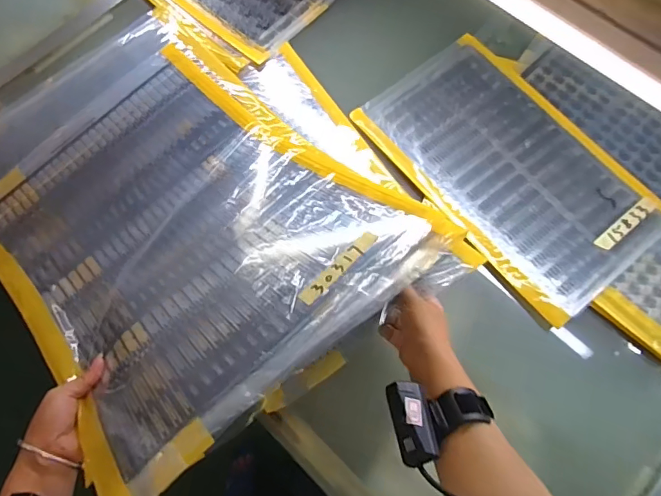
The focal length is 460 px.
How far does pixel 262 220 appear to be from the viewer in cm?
59.2

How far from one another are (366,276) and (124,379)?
27.3 centimetres

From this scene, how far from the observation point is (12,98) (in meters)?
0.702

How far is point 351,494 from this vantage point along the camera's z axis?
578mm

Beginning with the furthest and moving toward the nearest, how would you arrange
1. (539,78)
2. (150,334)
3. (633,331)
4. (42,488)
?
(539,78) → (633,331) → (150,334) → (42,488)

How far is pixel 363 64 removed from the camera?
883mm

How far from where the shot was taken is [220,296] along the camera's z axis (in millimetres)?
515

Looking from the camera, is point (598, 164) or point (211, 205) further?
point (598, 164)

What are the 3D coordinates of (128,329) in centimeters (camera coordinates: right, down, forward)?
(-23.3, 9.3, 51.7)

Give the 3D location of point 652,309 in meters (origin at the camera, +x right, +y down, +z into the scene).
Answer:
(0.435, 0.081, 0.685)

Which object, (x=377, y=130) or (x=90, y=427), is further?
(x=377, y=130)

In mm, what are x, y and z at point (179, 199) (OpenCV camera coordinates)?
(-221, -71, 651)

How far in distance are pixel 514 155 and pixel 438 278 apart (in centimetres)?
26.5

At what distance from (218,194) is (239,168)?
0.054m

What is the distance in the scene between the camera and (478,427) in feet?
1.510

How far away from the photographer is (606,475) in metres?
0.637

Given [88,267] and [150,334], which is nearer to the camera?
[150,334]

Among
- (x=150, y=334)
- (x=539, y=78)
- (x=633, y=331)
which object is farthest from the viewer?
(x=539, y=78)

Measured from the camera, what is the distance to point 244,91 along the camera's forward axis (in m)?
0.736

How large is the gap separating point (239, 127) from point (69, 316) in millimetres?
362

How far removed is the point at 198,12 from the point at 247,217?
0.424 metres

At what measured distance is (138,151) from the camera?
0.682m

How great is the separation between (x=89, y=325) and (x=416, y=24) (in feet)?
2.407
